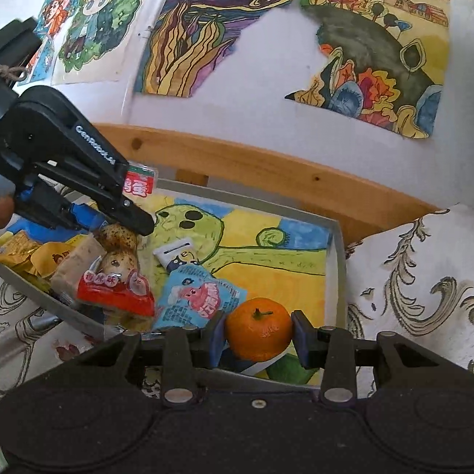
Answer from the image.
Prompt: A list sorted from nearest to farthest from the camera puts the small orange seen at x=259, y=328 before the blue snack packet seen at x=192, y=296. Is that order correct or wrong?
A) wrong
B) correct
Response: B)

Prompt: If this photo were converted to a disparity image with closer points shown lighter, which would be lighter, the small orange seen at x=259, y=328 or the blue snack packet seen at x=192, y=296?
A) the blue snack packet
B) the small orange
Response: B)

